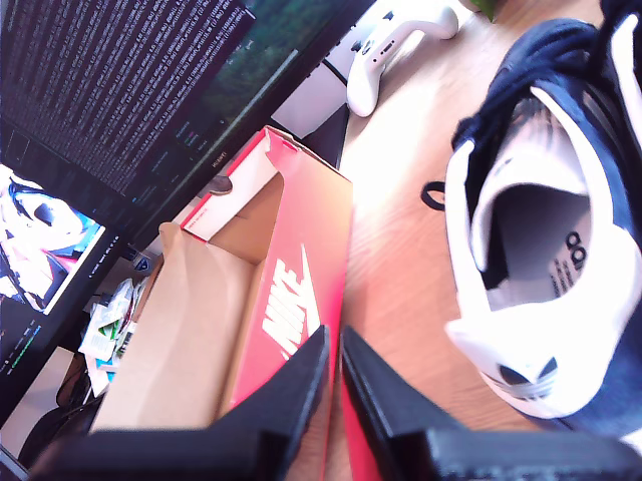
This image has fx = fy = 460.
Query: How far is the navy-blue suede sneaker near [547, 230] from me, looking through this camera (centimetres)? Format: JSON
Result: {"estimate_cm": 24.0}
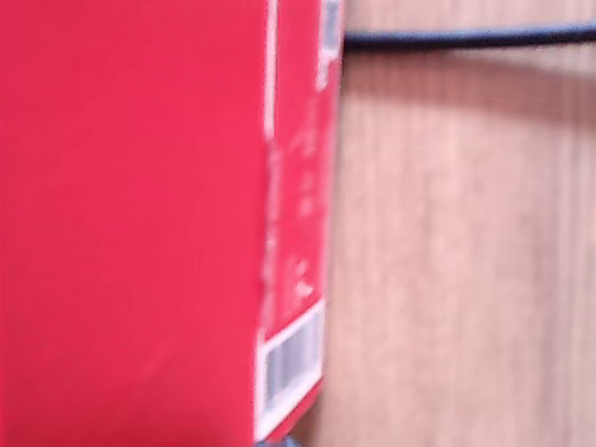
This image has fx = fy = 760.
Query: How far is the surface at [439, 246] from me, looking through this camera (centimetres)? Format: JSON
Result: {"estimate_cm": 17.4}
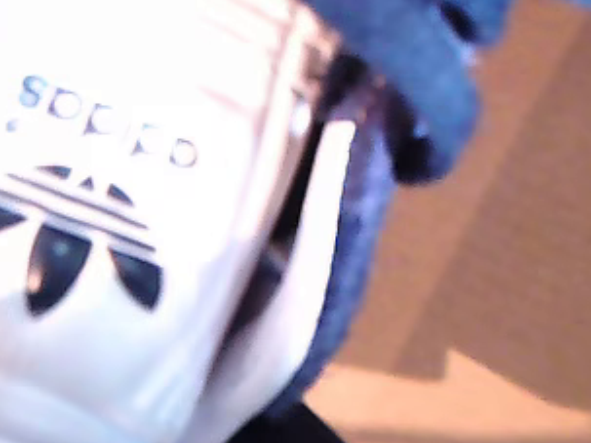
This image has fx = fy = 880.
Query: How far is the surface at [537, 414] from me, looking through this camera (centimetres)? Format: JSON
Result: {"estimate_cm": 17.4}
